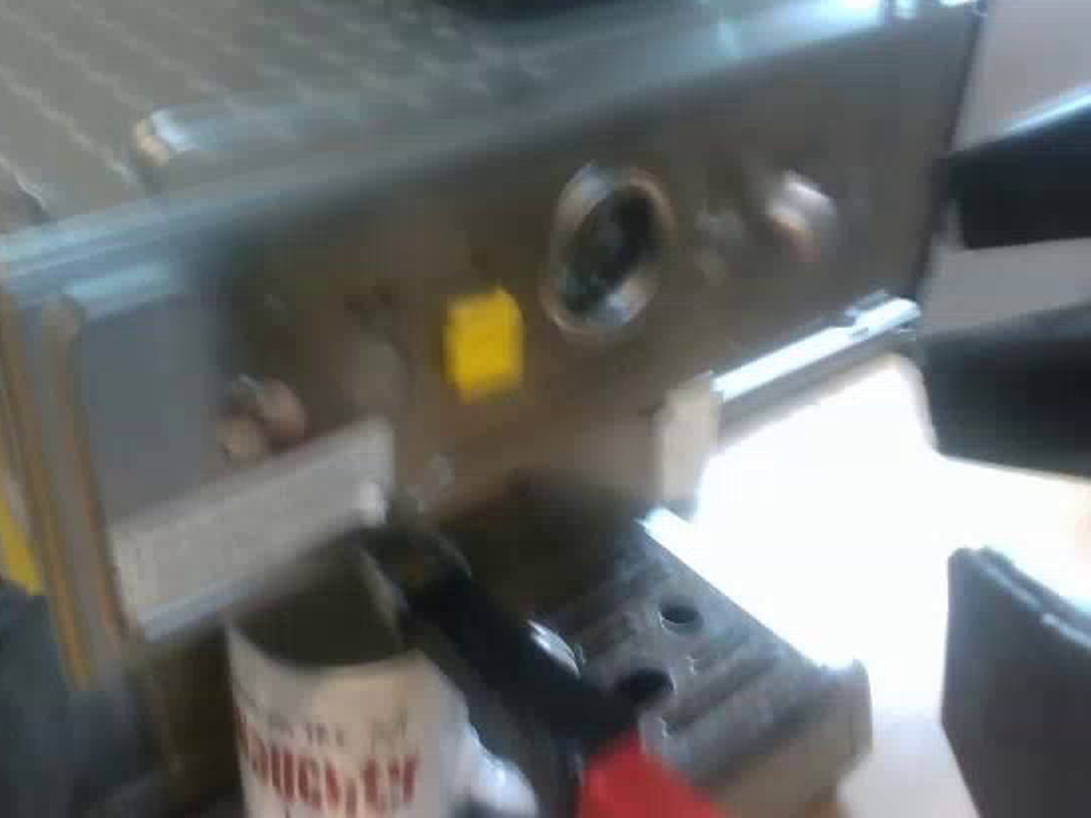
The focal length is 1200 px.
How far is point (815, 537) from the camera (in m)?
0.65
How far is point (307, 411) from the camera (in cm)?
26.4
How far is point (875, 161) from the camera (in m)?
0.36
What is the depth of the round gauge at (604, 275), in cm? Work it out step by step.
True size ≈ 4.4 cm
Endpoints: (594, 333), (623, 171)
Size in the image = √((623 - 594)² + (333 - 171)²) = 165 px
Distance from the camera = focal length × true size / size in the image = 1200 × 4.4 / 165 = 32.0 cm
